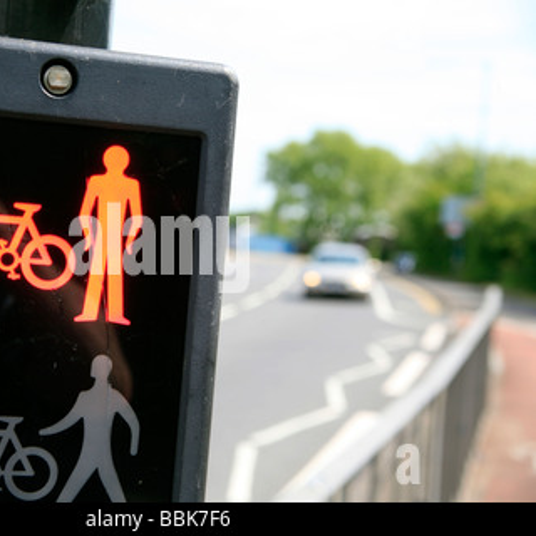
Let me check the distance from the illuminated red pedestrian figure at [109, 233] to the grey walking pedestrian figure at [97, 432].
Roughly 11.2 centimeters

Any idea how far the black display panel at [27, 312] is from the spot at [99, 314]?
Roughly 4.0 centimeters

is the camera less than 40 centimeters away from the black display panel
Nope

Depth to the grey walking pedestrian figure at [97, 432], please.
Roughly 73.5 centimeters

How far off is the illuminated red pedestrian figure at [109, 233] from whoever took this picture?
Roughly 73.1 centimeters

